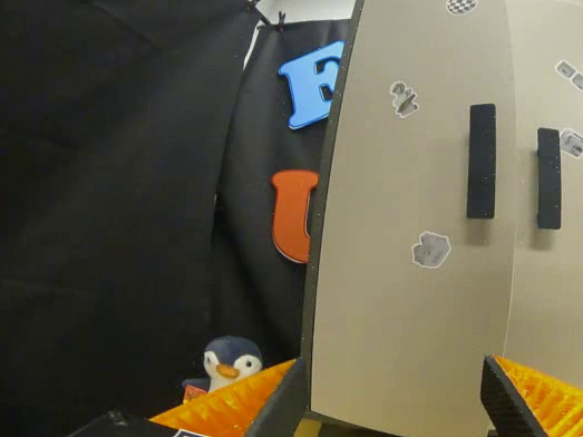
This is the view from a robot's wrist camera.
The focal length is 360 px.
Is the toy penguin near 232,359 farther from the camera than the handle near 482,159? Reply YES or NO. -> YES
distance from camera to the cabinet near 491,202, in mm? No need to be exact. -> 321 millimetres
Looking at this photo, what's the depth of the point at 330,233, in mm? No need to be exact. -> 444 millimetres
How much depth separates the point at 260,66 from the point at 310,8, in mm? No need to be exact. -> 636 millimetres
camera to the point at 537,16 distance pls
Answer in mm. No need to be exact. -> 352 millimetres
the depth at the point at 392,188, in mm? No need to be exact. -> 400 millimetres
